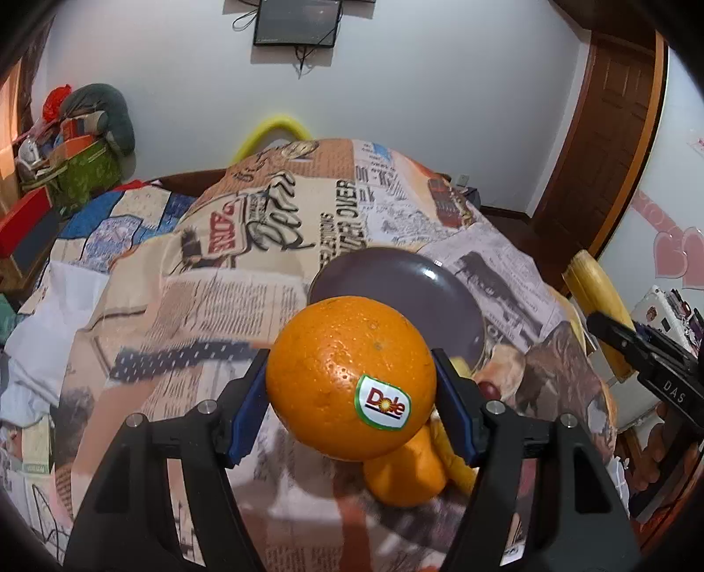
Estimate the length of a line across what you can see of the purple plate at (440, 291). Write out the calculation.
True span ≈ 19.1 cm
Edge pixels: (327, 264), (484, 326)
Apparent span = sqrt((484 - 327)^2 + (326 - 264)^2) = 169 px
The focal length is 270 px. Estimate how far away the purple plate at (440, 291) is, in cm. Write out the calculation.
Depth = focal length * true span / apparent span = 270 * 19.1 / 169 = 30.5 cm
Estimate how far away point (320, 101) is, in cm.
118.9
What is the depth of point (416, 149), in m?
1.506
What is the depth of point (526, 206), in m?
2.025
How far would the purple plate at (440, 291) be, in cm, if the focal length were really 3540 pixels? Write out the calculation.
Depth = focal length * true span / apparent span = 3540 * 19.1 / 169 = 400.1 cm
